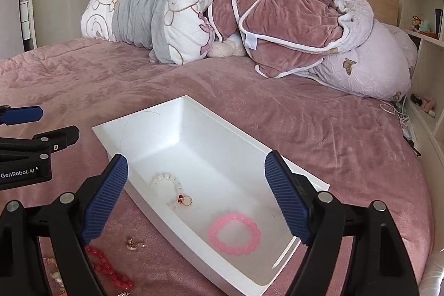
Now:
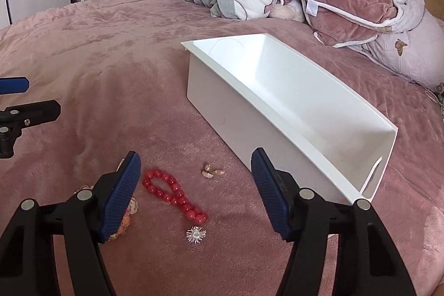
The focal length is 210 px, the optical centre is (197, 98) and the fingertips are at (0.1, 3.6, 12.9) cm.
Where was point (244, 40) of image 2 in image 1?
[162, 109]
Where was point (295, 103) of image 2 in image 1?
[221, 163]
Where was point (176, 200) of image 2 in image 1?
[106, 271]
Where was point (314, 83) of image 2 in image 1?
[232, 147]
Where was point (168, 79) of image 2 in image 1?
[93, 154]
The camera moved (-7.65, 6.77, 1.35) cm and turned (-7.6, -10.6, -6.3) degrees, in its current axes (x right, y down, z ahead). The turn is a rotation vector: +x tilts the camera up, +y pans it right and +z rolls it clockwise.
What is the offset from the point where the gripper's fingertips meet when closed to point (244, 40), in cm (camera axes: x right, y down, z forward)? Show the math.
In image 1: (162, 109)
Lens distortion: too large to triangulate
Depth ≈ 34.3 cm
Right of the camera ≈ 8.2 cm
Down from the camera ≈ -9.8 cm
From the fingertips = (right, down, depth) - fingertips = (8.2, -9.8, 34.3) - (0.1, 3.6, 12.9) = (8.1, -13.4, 21.4) cm
Between the fingers? no
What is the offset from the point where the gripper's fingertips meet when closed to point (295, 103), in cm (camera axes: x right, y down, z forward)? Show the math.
In image 1: (221, 163)
Lens distortion: too large to triangulate
Depth ≈ 33.5 cm
Right of the camera ≈ 17.0 cm
Down from the camera ≈ 0.9 cm
From the fingertips = (right, down, depth) - fingertips = (17.0, 0.9, 33.5) - (0.1, 3.6, 12.9) = (16.9, -2.7, 20.6) cm
Between the fingers? no
